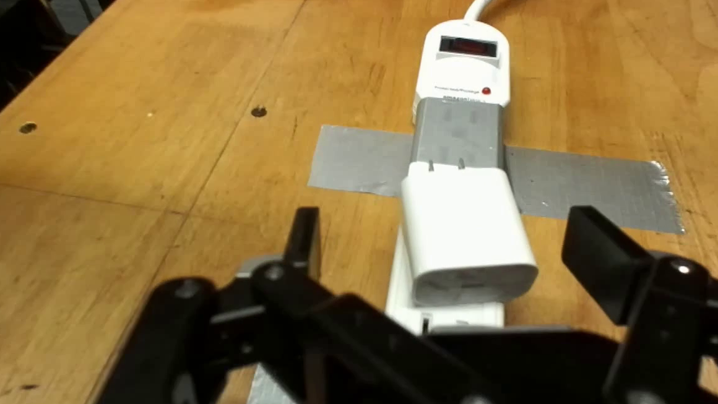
The estimated depth of pixel x=469, y=73 from the camera is 24.8 cm.
From the look of it, the white charger block located at x=468, y=225 is 16.6 cm from the camera.
From the camera's viewpoint, the closer of pixel x=657, y=343 and the white power strip located at x=462, y=65 is pixel x=657, y=343.
